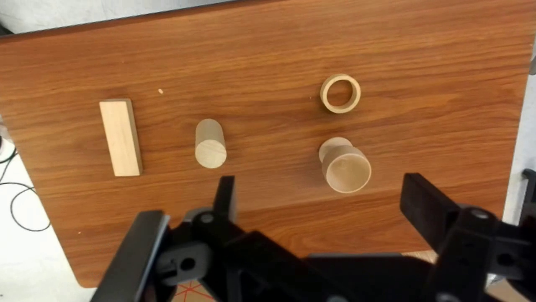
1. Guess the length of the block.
About 9.4 cm
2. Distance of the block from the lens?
About 35.5 cm
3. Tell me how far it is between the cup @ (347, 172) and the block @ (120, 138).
About 26.1 cm
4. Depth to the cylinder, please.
About 31.0 cm
